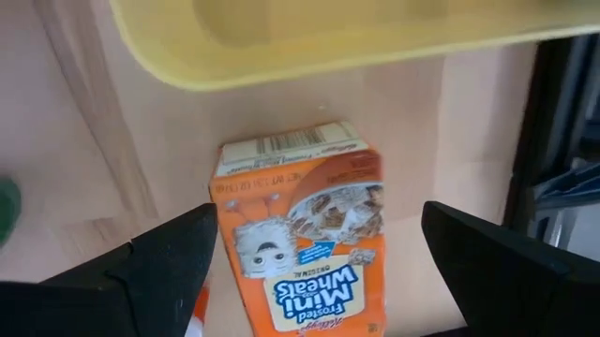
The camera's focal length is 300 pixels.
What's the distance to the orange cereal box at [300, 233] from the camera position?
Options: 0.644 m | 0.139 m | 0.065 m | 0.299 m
0.139 m
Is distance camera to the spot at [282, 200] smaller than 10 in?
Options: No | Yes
Yes
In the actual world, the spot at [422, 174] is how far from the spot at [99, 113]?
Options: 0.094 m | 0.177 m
0.177 m
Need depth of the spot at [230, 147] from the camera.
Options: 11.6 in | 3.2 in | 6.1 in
6.1 in
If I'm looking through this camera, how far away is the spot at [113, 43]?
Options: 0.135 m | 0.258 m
0.135 m
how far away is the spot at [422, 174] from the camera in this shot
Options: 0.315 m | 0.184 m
0.184 m
